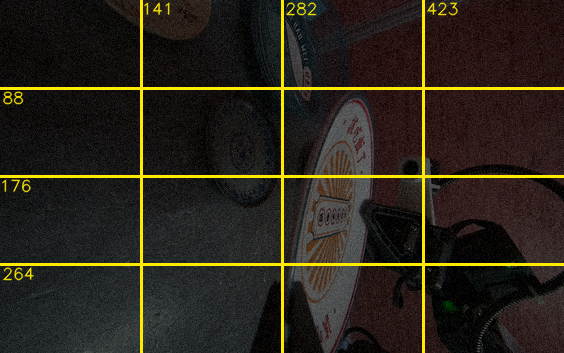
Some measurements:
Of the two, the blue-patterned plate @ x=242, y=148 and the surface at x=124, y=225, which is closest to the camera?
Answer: surface at x=124, y=225
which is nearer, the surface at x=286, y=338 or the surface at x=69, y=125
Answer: surface at x=286, y=338
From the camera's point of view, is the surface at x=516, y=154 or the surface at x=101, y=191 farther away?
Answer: surface at x=516, y=154
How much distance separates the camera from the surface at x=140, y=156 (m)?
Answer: 0.192
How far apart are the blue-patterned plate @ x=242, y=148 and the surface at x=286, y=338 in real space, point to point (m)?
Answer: 0.258
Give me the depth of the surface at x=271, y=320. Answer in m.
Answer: 0.072
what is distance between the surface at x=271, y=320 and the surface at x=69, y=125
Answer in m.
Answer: 0.187
